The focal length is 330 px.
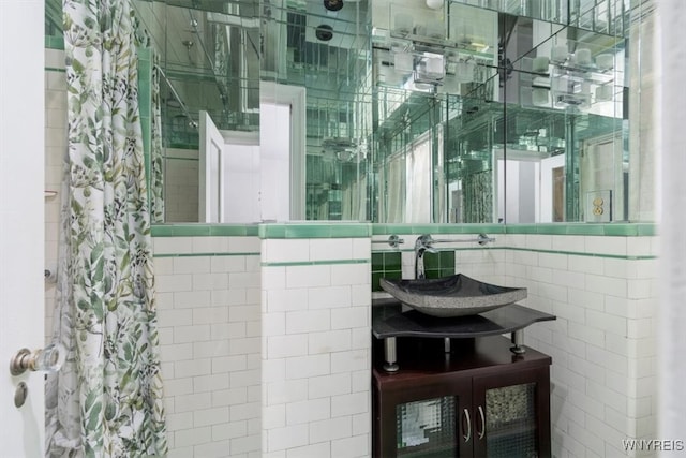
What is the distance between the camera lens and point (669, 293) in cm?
27

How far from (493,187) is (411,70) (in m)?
0.85

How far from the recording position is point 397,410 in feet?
4.25

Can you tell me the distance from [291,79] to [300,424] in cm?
134

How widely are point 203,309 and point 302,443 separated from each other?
0.78 metres

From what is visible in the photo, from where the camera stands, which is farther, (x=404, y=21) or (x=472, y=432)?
(x=404, y=21)

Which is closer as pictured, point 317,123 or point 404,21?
point 317,123

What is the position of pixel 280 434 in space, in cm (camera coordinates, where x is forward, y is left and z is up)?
(124, 23, -77)

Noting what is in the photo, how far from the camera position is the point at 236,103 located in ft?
5.74

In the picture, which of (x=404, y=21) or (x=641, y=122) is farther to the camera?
(x=404, y=21)

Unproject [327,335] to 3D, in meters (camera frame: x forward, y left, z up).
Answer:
(1.29, 0.06, -0.41)

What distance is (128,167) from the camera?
1482 millimetres

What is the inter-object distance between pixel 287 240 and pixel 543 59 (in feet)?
6.21

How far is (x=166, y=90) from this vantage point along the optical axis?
1.70 m

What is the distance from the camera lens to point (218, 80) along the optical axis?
1.74 metres

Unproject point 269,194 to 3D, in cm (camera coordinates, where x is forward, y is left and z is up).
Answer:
(129, 29, 13)

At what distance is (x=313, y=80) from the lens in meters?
1.37

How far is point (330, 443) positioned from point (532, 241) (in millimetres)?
1443

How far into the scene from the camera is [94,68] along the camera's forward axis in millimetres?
1298

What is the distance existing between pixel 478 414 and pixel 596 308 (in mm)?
711

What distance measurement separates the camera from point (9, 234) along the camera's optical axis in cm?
67
